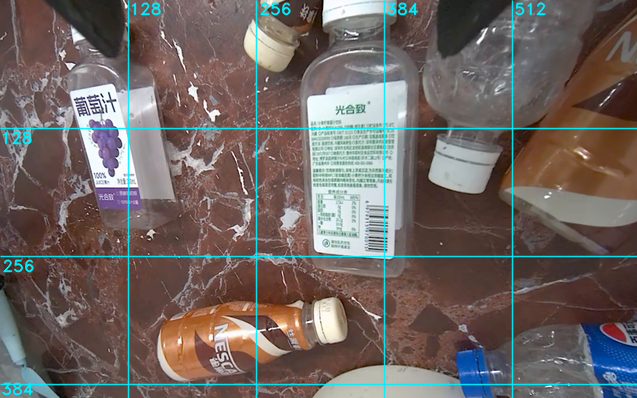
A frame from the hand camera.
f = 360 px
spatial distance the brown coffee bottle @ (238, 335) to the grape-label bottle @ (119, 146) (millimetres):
171
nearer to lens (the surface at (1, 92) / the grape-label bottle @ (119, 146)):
grape-label bottle @ (119, 146)
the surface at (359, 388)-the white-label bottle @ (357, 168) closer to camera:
white-label bottle @ (357, 168)
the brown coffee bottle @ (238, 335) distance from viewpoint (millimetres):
264
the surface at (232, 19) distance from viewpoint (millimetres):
266
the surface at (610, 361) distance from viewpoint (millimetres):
195
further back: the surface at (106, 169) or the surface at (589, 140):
surface at (106, 169)
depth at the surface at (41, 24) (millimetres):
326
